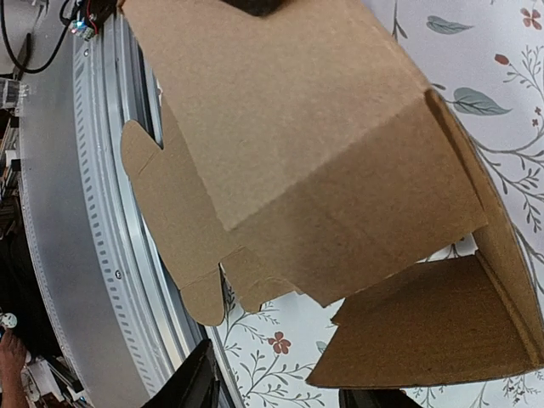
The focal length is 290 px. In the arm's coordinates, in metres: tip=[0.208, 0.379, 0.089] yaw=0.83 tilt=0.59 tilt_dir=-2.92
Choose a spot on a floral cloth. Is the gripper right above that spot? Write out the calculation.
Floral cloth: pixel (478, 50)
Going straight down, the gripper lands at: (341, 277)
Gap right in the image ~ 0.081 m
Gap up in the image ~ 0.127 m
Image right, in the arm's axes = (cos(yaw), sin(yaw)) = (cos(0.83), sin(0.83)) = (0.675, 0.738)
Image up, in the arm's axes = (-sin(yaw), cos(yaw)) = (-0.738, 0.675)
Move = gap right * image right + gap up * image up = 0.081 * (0.675, 0.738) + 0.127 * (-0.738, 0.675) = (-0.039, 0.146) m
New position = tip + move = (0.208, 0.379) + (-0.039, 0.146) = (0.169, 0.525) m
Distance to move = sqrt((-0.039)**2 + 0.146**2) = 0.151 m
Lined up (within 0.02 m)? 0.151 >= 0.02, so no
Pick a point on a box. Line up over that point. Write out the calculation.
Box: pixel (314, 169)
Going straight down, the gripper lands at: (341, 277)
Gap right in the image ~ 0.020 m, after correcting for the viewing angle (in raw pixels, the point is left of the landing spot)
Gap up in the image ~ 0.062 m
Image right, in the arm's axes = (cos(yaw), sin(yaw)) = (cos(0.83), sin(0.83)) = (0.675, 0.738)
Image up, in the arm's axes = (-sin(yaw), cos(yaw)) = (-0.738, 0.675)
Move = gap right * image right + gap up * image up = 0.020 * (0.675, 0.738) + 0.062 * (-0.738, 0.675) = (-0.032, 0.057) m
New position = tip + move = (0.208, 0.379) + (-0.032, 0.057) = (0.176, 0.436) m
Distance to move = sqrt((-0.032)**2 + 0.057**2) = 0.065 m
Lined up before the move (within 0.02 m)? 0.065 >= 0.02, so no
